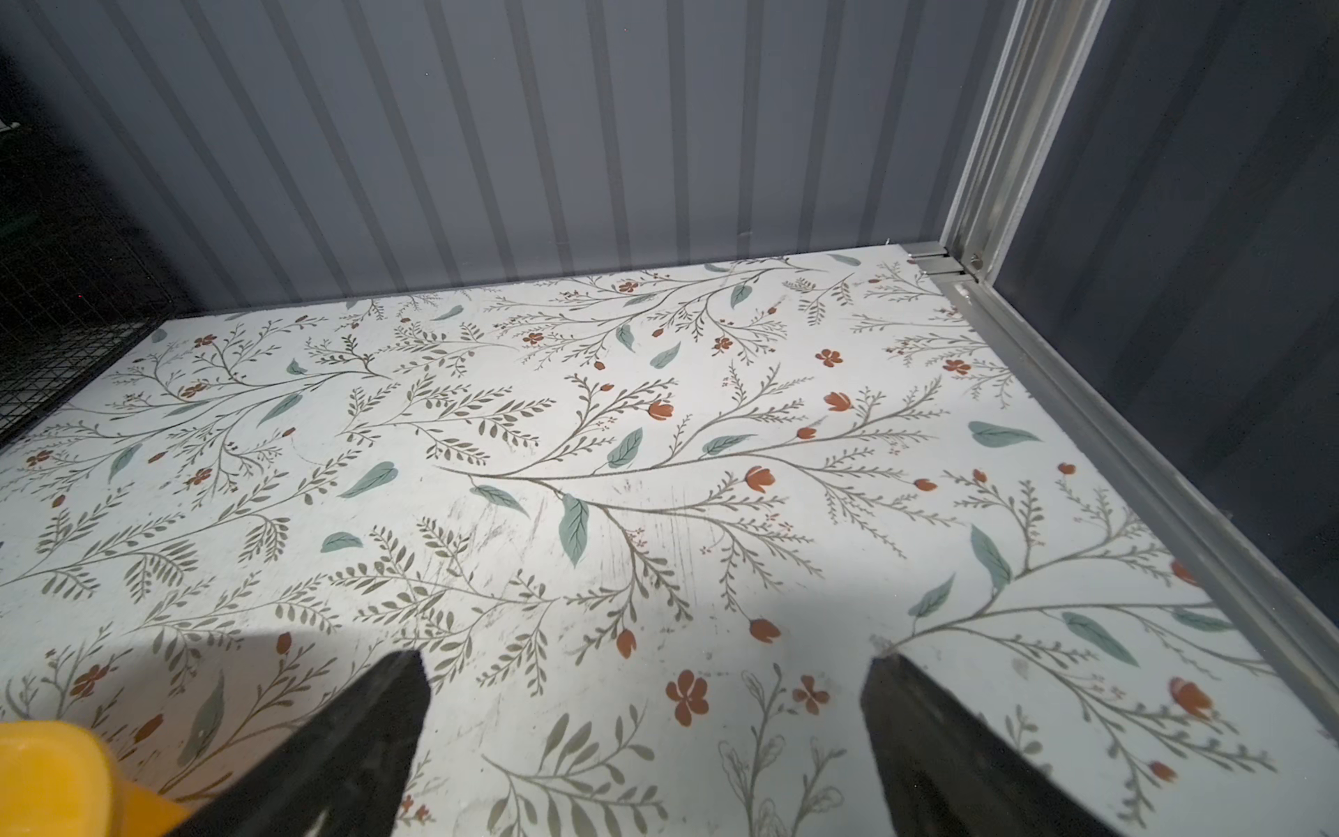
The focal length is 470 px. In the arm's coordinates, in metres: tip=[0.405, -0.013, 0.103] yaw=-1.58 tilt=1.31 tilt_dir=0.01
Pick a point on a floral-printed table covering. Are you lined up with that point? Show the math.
Floral-printed table covering: at (508, 522)
Where the gripper would land if lowered vertically: (675, 797)
Error right in the picture ≈ -0.082 m
Error up in the picture ≈ 0.107 m
Picture right, in the arm's axes = (cos(yaw), sin(yaw)) = (cos(-1.58), sin(-1.58)) = (-0.009, -1.000)
Picture up, in the arm's axes = (-sin(yaw), cos(yaw)) = (1.000, -0.009)
Move = error right × picture right + error up × picture up = -0.082 × (-0.009, -1.000) + 0.107 × (1.000, -0.009) = (0.108, 0.081) m
Goal = tip + move = (0.405, -0.013) + (0.108, 0.081) = (0.513, 0.068) m
Length of the move = √(0.108² + 0.081²) = 0.135 m
Lined up (within 0.02 m)? 0.135 ≥ 0.02, so no
